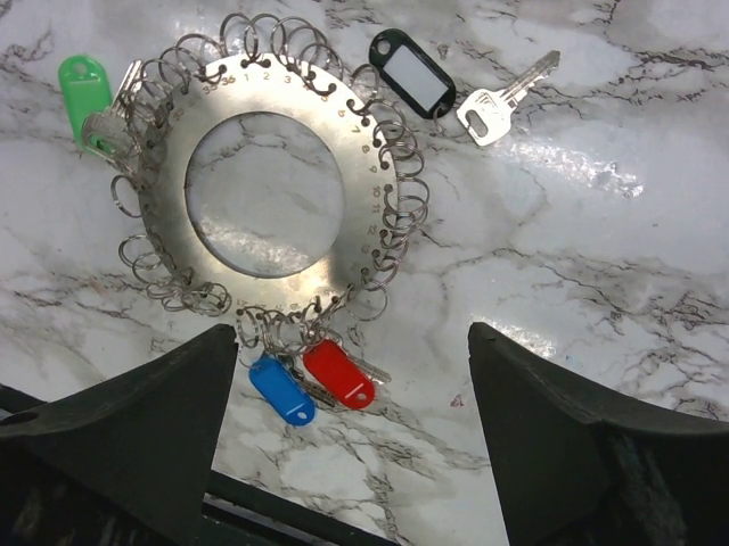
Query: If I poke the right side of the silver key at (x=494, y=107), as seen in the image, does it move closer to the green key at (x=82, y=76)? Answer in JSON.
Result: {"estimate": "yes"}
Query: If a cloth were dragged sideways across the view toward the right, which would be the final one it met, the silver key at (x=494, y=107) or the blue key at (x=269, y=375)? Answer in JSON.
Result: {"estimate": "the silver key"}
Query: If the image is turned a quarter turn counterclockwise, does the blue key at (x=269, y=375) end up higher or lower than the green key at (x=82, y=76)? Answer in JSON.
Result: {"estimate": "higher"}
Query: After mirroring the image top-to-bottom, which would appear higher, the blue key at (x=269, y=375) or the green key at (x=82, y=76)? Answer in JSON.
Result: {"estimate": "the blue key"}
